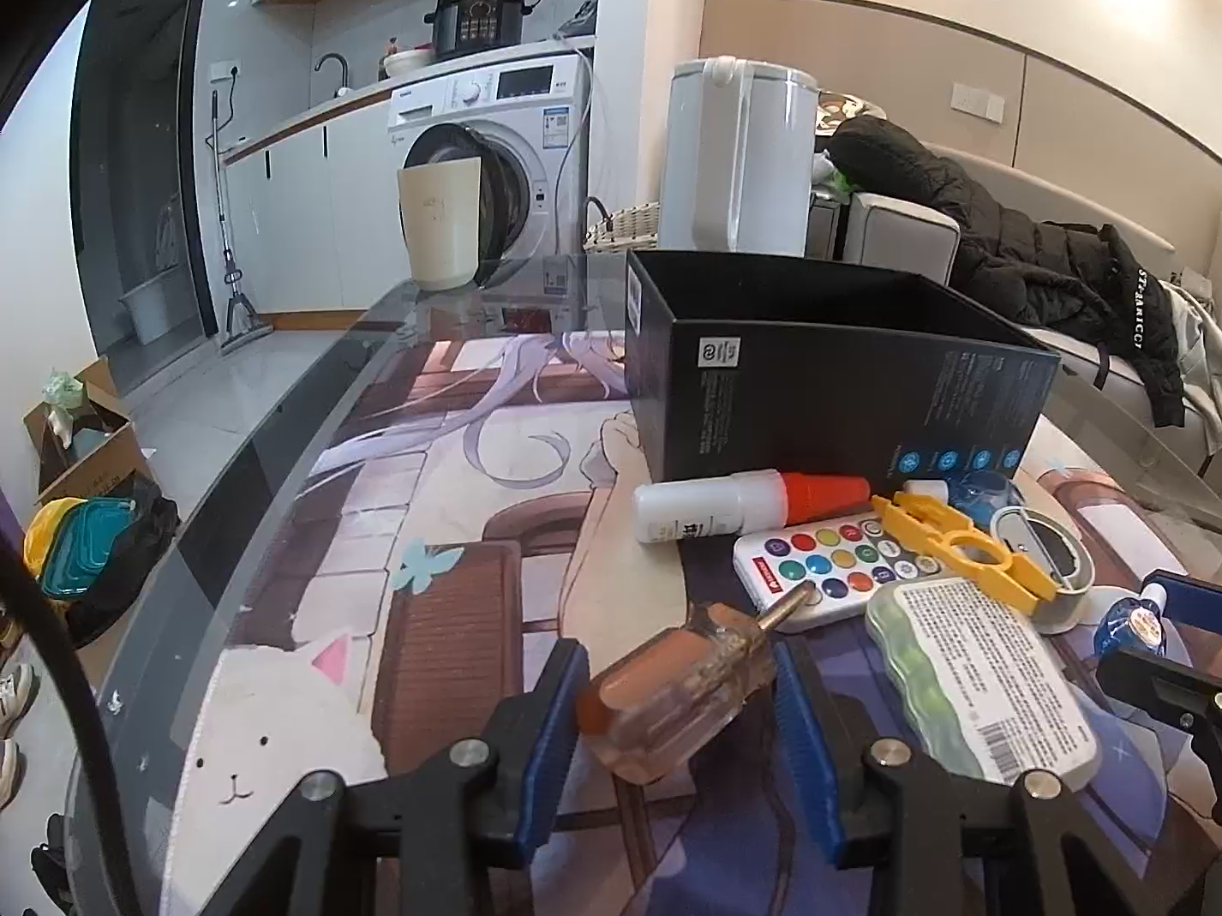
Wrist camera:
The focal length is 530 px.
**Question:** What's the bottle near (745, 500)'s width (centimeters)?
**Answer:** 2.0

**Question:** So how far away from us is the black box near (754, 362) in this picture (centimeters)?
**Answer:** 15.8

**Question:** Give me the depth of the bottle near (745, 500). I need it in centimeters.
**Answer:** 17.2

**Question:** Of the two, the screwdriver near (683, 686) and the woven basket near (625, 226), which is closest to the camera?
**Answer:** screwdriver

